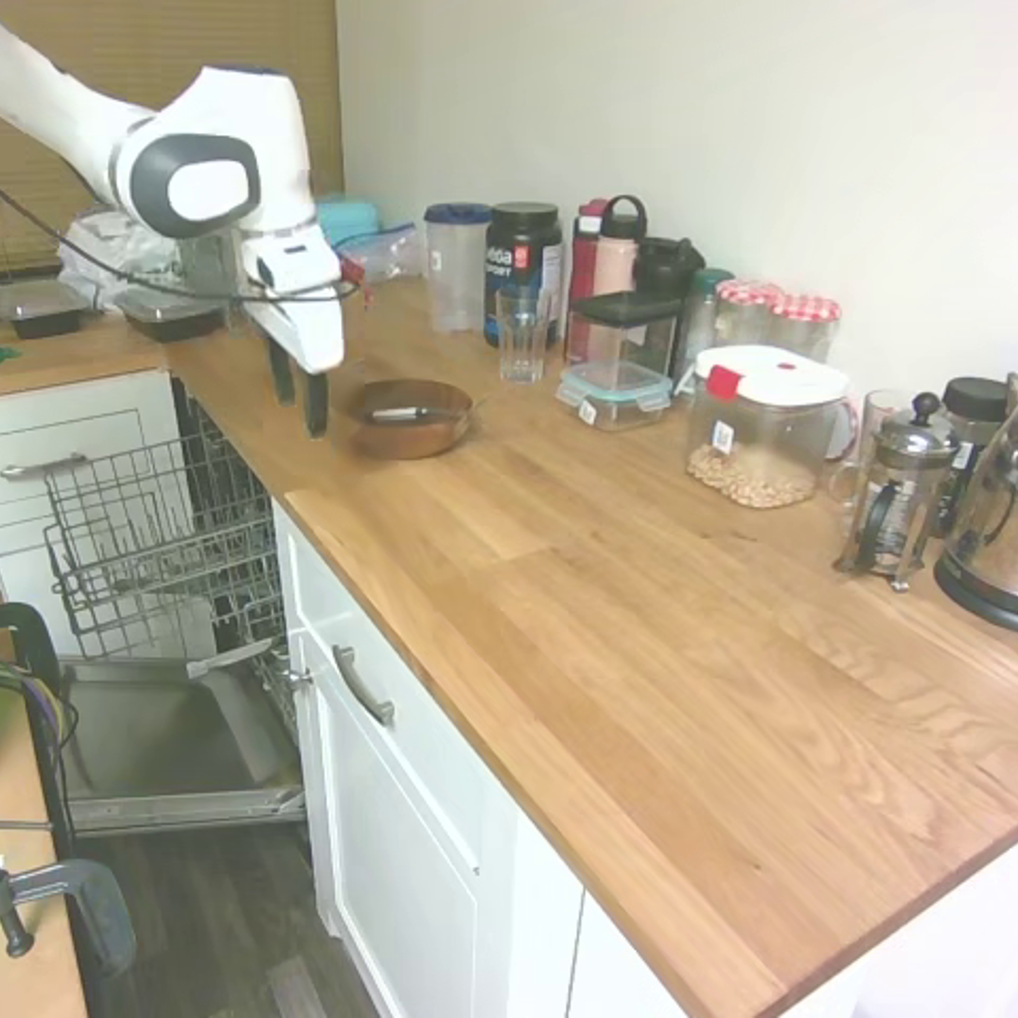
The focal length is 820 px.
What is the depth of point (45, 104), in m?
0.686
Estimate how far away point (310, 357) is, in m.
0.764
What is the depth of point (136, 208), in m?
0.674
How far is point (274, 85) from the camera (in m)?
0.692
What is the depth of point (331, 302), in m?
0.755
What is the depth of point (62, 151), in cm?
72.0
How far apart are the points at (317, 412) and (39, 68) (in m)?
0.375
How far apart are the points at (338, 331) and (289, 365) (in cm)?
16.5
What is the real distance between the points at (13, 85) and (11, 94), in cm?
0.7
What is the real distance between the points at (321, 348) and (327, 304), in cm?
4.1
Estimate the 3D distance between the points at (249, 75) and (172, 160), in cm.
10.0
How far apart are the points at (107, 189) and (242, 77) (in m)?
0.151
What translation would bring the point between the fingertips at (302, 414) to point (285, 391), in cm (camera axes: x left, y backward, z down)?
2.2, -2.1, -2.9
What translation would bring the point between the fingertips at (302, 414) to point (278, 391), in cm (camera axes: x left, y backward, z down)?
2.9, -1.7, -2.8
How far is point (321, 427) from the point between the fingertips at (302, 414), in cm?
4.9
